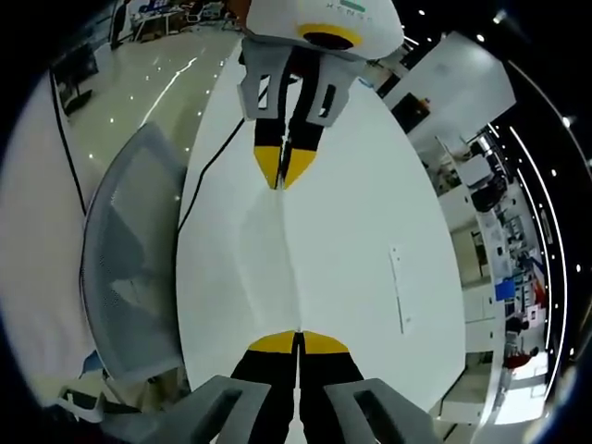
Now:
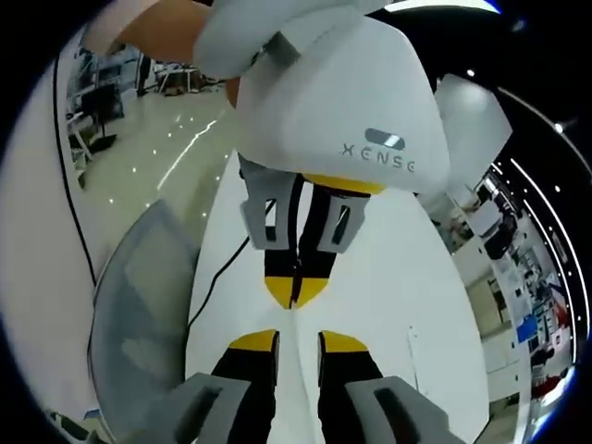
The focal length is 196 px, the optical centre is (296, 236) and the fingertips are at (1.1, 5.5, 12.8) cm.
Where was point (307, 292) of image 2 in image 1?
[295, 166]
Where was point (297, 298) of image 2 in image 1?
[285, 173]
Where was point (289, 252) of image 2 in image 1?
[278, 122]
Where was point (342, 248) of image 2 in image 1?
[329, 122]
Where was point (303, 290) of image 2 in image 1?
[292, 164]
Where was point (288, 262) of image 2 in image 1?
[277, 132]
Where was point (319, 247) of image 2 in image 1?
[308, 119]
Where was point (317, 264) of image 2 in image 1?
[305, 138]
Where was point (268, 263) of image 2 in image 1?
[258, 133]
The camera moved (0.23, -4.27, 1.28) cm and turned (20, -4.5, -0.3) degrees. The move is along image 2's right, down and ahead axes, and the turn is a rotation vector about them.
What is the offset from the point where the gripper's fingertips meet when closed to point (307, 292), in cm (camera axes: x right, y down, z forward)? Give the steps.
In image 1: (295, 166)
Lens distortion: too large to triangulate
Estimated depth ~ 15.1 cm
Right of the camera = (x - centre x) * depth / focal length = (307 - 296) * 15.1 / 196 = 0.8 cm
Down from the camera = (y - centre y) * depth / focal length = (292 - 236) * 15.1 / 196 = 4.3 cm
Offset = (right, down, depth) - fingertips = (0.8, 4.3, 15.1) - (1.1, 5.5, 12.8) = (-0.3, -1.2, 2.3) cm
Between the fingers? no
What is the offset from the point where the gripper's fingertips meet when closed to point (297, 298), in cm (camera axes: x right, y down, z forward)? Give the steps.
In image 1: (285, 173)
Lens distortion: small
Corrected for the turn = (285, 173) rotated by (-20, 4.5, 0.3) degrees = (301, 244)
Disparity in y = 244 - 298 = -54 px
Pixels from centre = 244 - 236 = 8 px
Depth = (focal length * move down - pixels from centre * move ahead) / disparity = (196 * (-4.27) - 8 * 1.28) / (-54) = (-836.92 - 10.24) / (-54) = -847.16 / (-54) = 15.7 cm
Right of the camera ~ 0.0 cm
Down from the camera ~ 5.1 cm
Offset = (right, down, depth) - fingertips = (0.0, 5.1, 15.7) - (1.1, 5.5, 12.8) = (-1.1, -0.4, 2.9) cm
Between the fingers? no
